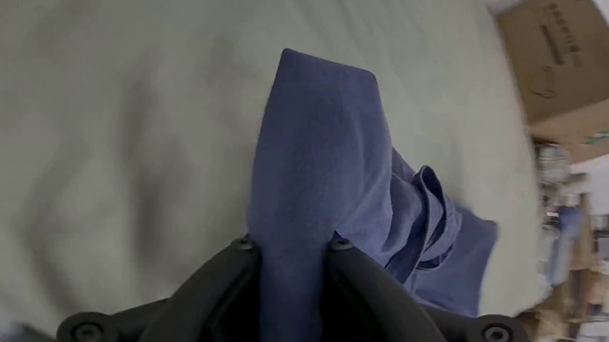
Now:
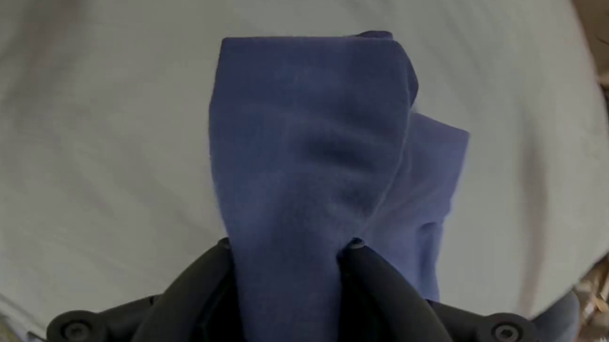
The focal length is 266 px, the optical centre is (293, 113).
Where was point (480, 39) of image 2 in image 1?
[356, 1]
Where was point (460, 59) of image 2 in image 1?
[320, 0]
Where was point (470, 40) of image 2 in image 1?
out of view
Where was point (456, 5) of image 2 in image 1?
out of view
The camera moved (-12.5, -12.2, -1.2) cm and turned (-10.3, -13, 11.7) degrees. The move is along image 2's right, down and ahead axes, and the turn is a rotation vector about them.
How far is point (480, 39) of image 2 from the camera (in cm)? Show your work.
Same point in image 1: (356, 1)
Lens distortion: too large to triangulate
Depth by eye: about 27.3 cm
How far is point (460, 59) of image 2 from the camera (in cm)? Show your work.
Same point in image 1: (320, 0)
Lens distortion: too large to triangulate
Depth by eye: about 25.2 cm
